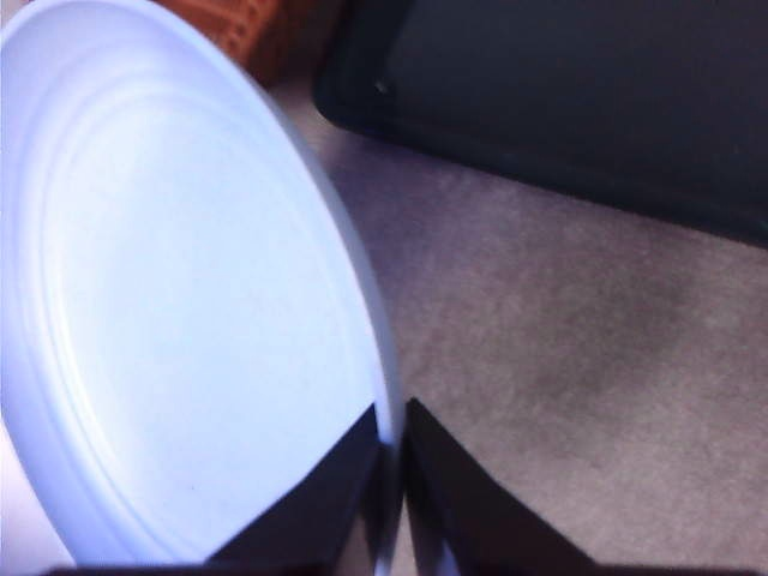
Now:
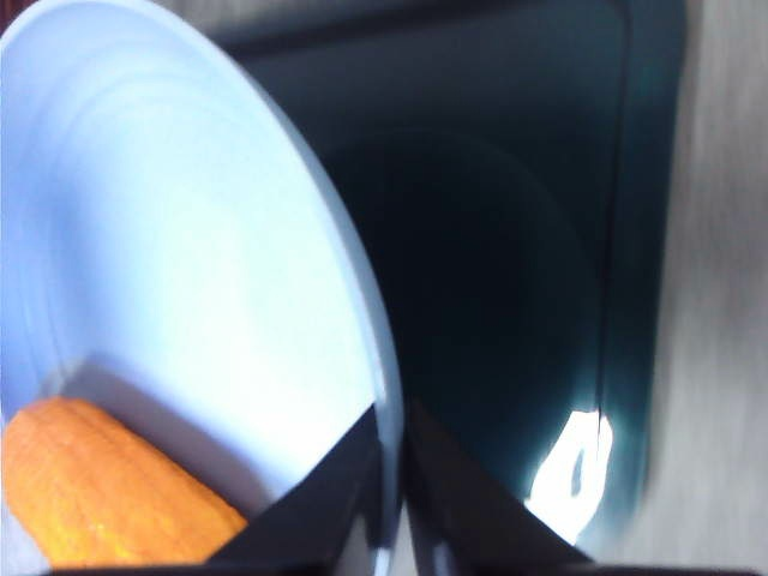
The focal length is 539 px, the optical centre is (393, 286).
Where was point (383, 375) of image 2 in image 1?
moved
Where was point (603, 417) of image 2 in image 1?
out of view
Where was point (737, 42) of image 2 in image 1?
out of view
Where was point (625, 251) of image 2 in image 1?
out of view
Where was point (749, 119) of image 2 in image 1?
out of view
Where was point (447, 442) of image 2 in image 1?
on the gripper
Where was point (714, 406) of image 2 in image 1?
out of view
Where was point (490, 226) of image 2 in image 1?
out of view
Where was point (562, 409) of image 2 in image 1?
out of view
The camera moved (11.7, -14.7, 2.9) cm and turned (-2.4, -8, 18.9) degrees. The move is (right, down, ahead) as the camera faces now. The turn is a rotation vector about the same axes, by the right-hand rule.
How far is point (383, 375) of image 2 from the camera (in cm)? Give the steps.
Match in image 1: it moved, so can't triangulate
Estimated depth: about 9.9 cm
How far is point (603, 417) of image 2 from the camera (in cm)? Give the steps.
Match in image 1: out of view, so can't triangulate
Estimated depth: about 15.1 cm
